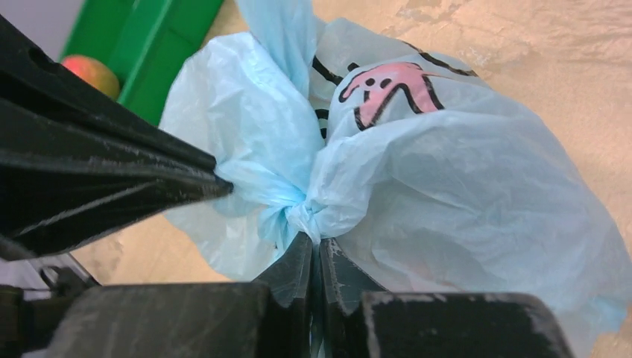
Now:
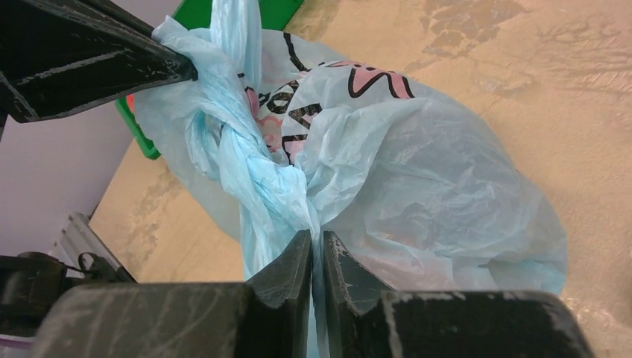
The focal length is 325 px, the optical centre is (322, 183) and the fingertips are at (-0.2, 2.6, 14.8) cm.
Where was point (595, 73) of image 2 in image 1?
[606, 40]
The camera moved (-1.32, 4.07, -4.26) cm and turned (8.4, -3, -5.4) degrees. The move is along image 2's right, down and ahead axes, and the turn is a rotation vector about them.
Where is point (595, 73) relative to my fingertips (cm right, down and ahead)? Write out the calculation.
In image 1: (606, 40)
Lens distortion: small
With the camera's turn undone = (606, 40) rotated by (-8.4, 3, 5.4) degrees = (633, 116)
Disparity in y = 116 − 73 = 43 px
Pixels from centre = 116 − 183 = -67 px
Depth = (focal length × move down − pixels from centre × move ahead) / disparity = (325 × 4.07 − (-67) × (-4.26)) / 43 = (1322.75 − 285.42) / 43 = 1037.33 / 43 = 24.1 cm
Right of the camera ≈ 20.6 cm
Down from the camera ≈ -8.3 cm
From the fingertips = (right, down, depth) − fingertips = (20.6, -8.3, 24.1) − (-0.2, 2.6, 14.8) = (20.8, -10.9, 9.3) cm
Between the fingers? no
